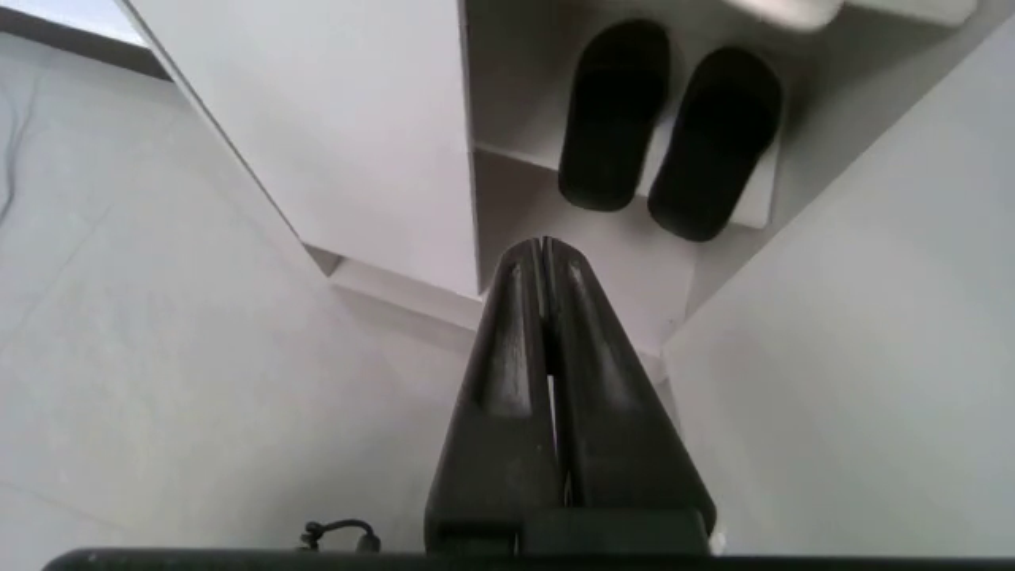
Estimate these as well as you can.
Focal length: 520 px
How far off is the black slipper at [731, 108] from whoever took this picture? I need it in cm.
Answer:
45.1
To grasp the black slipper at [731, 108], what opening width is needed? I need it in cm.
Answer:
7.6
Please tell me how long the black slipper at [731, 108] is. I need it in cm.
Answer:
16.9
